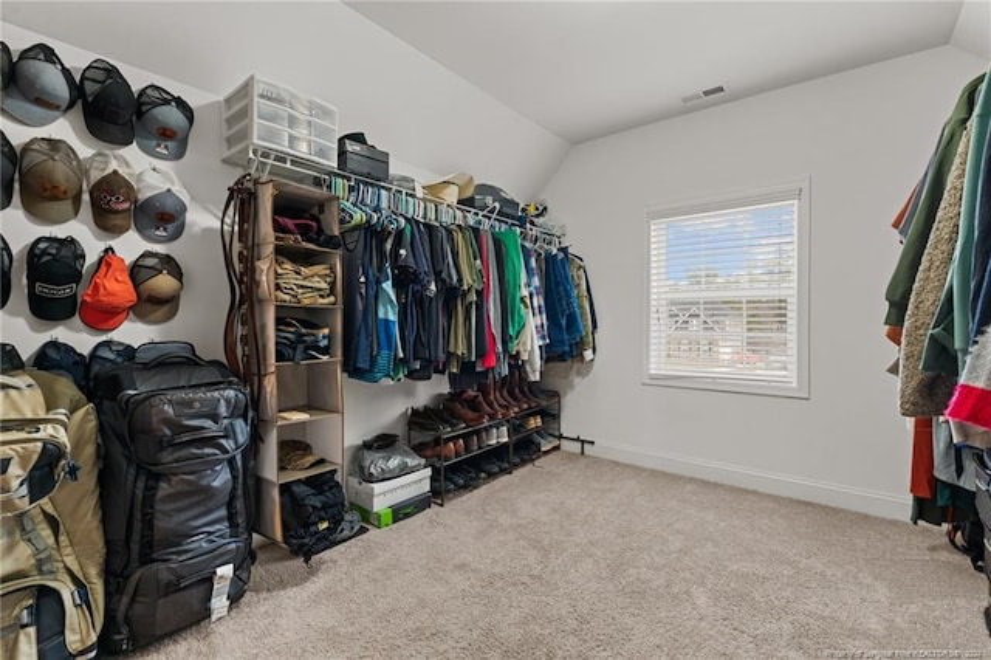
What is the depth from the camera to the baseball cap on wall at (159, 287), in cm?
198.2
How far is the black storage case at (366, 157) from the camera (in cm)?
249.8
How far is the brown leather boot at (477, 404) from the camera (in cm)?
325.4
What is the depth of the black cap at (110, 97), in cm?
181.8
